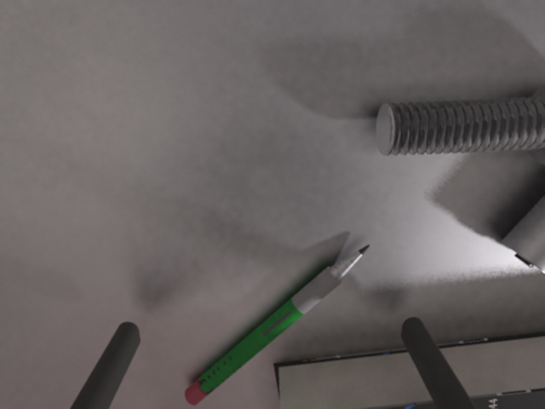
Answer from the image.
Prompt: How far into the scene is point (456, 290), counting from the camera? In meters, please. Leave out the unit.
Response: 0.144

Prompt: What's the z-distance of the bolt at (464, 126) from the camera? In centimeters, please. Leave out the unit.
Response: 10.5

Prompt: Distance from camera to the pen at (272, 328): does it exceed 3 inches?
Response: yes

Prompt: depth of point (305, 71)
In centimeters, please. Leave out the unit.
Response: 11.8

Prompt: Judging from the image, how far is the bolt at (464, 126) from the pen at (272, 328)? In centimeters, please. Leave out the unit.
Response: 9.5

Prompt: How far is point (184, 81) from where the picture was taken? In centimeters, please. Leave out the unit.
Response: 11.9

